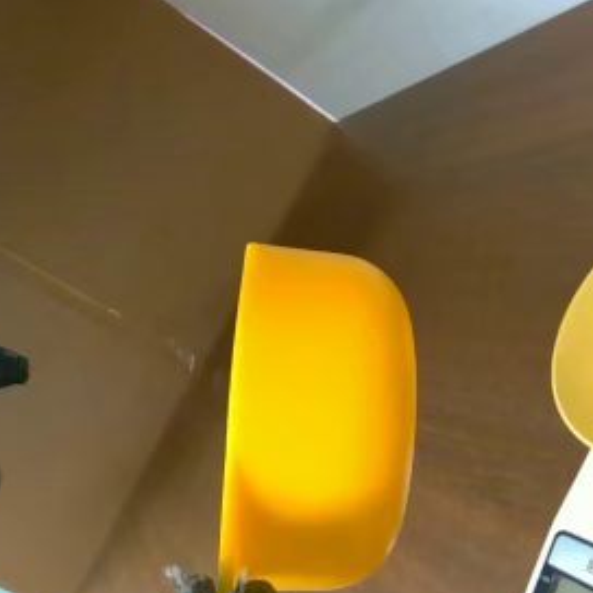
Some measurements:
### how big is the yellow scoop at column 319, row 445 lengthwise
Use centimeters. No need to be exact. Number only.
5

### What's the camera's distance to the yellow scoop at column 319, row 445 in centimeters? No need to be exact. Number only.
10

